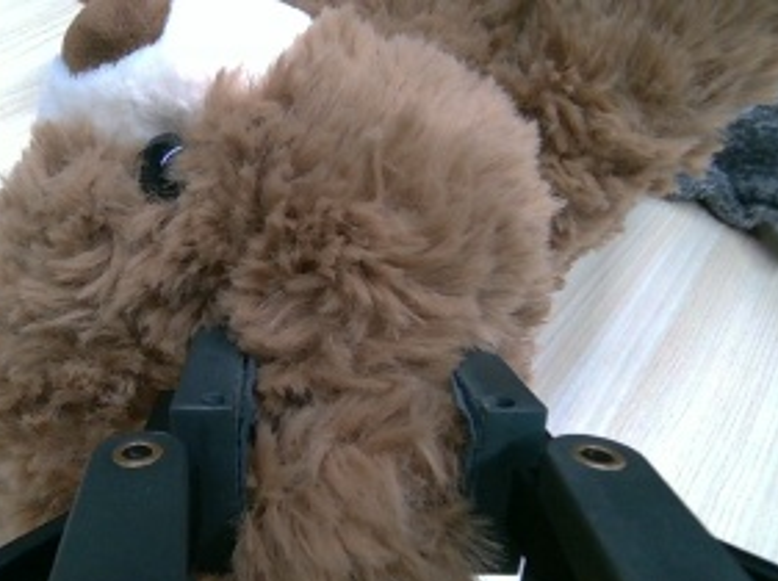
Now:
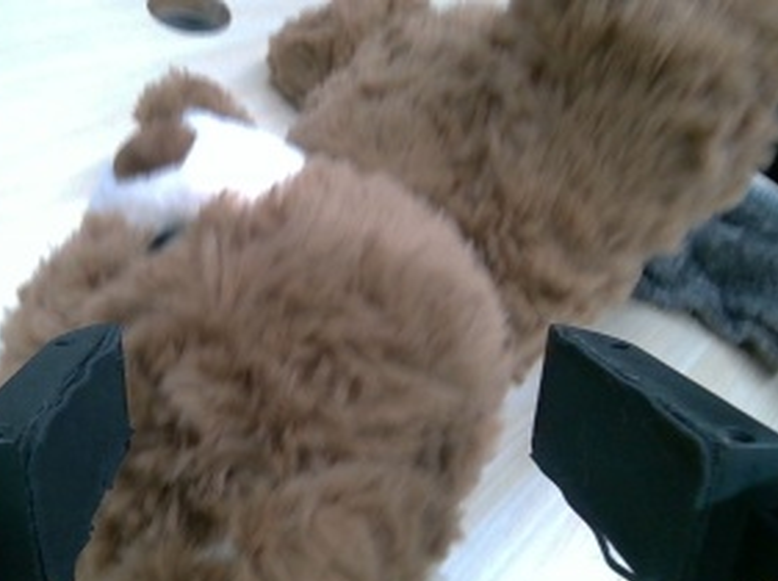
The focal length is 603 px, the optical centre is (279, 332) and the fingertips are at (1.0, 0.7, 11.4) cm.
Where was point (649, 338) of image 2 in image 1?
[657, 234]
